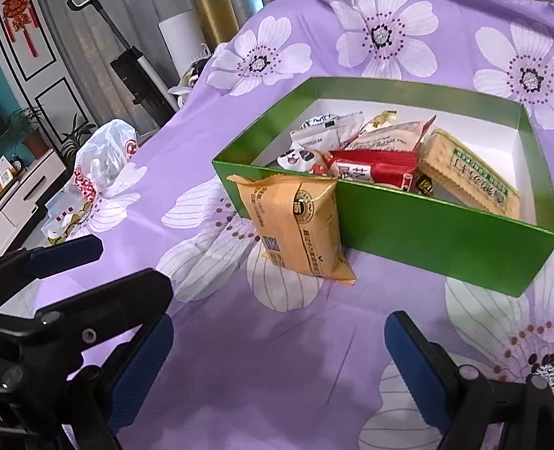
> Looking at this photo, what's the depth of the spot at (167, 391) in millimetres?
166 millimetres.
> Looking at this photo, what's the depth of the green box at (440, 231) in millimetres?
153 millimetres.
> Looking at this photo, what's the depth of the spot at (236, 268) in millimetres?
239 millimetres.
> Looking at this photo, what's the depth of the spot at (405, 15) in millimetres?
376 millimetres.
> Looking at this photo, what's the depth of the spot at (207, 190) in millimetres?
328 millimetres.
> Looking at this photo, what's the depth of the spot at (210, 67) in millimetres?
568 millimetres.
